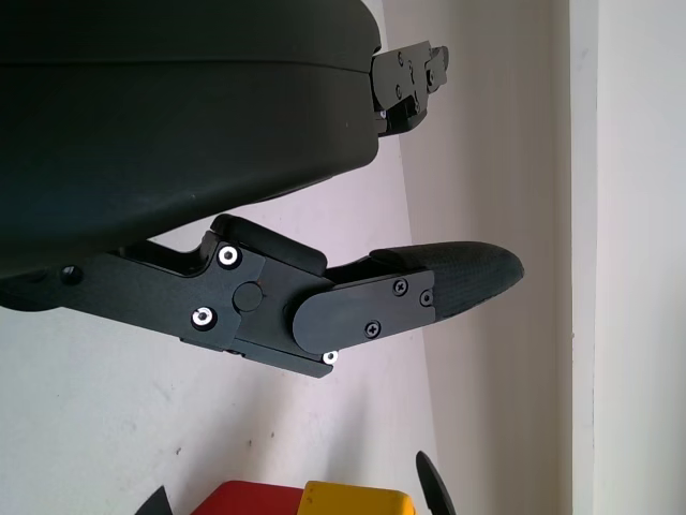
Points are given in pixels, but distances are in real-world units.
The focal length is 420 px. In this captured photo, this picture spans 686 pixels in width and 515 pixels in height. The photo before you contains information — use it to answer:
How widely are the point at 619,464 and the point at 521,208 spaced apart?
0.27 meters

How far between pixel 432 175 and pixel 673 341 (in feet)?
0.82

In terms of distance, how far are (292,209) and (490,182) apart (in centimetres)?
20.5

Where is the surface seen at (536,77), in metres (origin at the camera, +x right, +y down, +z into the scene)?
(0.146, -0.132, 0.313)

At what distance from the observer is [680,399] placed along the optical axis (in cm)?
37.3

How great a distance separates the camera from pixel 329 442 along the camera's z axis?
254 millimetres

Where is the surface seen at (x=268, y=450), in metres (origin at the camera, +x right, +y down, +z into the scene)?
(-0.036, 0.096, 0.204)

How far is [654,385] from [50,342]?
1.483 feet

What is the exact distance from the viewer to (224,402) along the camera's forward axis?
0.590 ft

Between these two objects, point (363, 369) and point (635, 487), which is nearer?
point (363, 369)

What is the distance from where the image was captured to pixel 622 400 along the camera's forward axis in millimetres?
382

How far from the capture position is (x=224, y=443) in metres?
0.18

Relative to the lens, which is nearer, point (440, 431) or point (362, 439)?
point (362, 439)

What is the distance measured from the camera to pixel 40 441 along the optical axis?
11.7 centimetres

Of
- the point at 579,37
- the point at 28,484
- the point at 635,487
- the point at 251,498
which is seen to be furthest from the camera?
the point at 635,487

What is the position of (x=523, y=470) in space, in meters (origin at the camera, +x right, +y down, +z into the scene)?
(0.187, 0.224, 0.430)

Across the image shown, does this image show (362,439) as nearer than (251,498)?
No

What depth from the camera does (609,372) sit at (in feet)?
1.23

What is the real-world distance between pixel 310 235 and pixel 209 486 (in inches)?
5.27

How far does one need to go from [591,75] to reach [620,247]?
0.460ft

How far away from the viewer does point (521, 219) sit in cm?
35.5

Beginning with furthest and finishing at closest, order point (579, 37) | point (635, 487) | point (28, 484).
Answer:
point (635, 487)
point (579, 37)
point (28, 484)

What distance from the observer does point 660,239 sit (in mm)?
334
